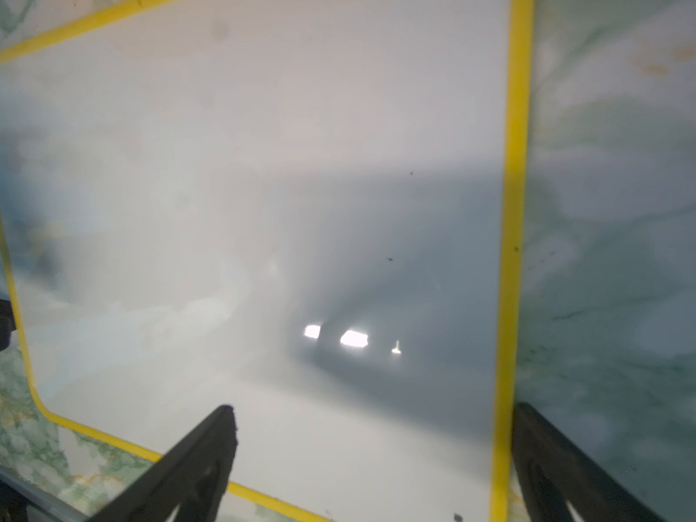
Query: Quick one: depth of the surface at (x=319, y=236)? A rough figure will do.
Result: About 0.11 m
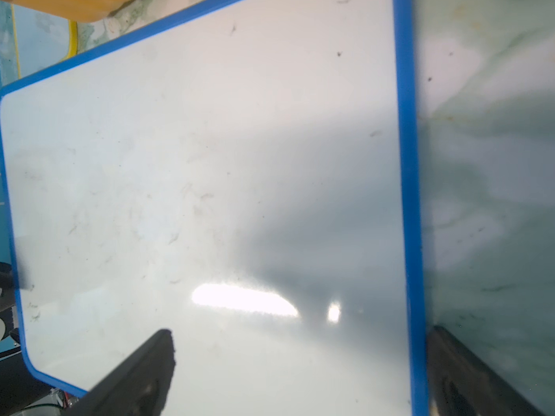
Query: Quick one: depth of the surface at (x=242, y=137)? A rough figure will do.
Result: About 0.13 m
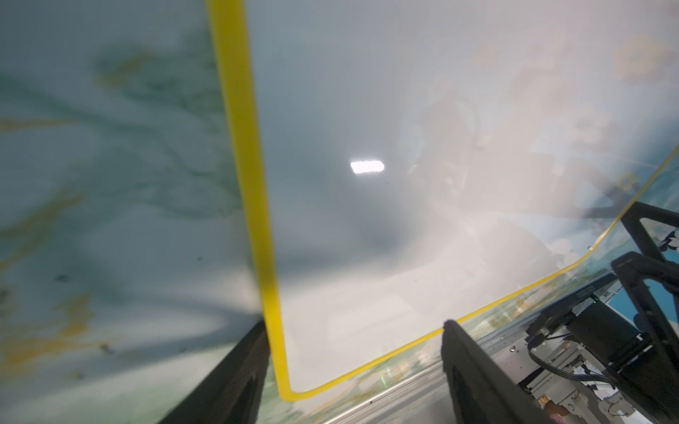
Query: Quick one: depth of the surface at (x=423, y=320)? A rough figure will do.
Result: About 0.16 m
